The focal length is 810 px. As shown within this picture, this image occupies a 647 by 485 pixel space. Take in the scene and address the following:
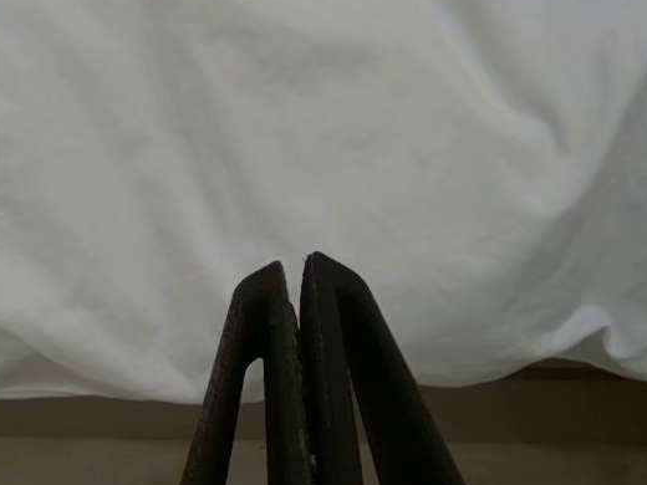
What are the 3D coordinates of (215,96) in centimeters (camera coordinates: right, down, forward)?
(-4.6, -6.1, 34.5)

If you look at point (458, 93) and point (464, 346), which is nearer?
point (458, 93)

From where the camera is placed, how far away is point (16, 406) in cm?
81.9

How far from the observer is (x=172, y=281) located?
358 millimetres

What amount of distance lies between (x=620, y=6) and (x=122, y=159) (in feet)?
0.688

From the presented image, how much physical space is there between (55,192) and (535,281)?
8.41 inches

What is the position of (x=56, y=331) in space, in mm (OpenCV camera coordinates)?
(-121, 40, 356)

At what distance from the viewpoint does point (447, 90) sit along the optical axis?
1.126ft

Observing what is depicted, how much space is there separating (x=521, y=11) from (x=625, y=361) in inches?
7.08

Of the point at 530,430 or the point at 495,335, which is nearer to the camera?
the point at 495,335

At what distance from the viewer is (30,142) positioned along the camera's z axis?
343 mm

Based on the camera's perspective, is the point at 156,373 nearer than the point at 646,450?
Yes

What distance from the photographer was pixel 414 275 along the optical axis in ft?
1.167

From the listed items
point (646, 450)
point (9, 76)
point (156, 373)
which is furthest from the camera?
point (646, 450)

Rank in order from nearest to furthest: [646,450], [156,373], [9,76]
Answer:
1. [9,76]
2. [156,373]
3. [646,450]

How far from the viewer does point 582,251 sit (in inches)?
14.53

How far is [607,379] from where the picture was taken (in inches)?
35.40

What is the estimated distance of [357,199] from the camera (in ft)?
1.141

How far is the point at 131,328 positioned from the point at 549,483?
0.588m

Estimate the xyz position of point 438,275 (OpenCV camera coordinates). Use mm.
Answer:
(48, 15, 356)

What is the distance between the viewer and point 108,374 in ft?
1.222

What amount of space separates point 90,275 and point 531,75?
0.203 meters

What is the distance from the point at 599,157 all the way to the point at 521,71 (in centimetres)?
4.7
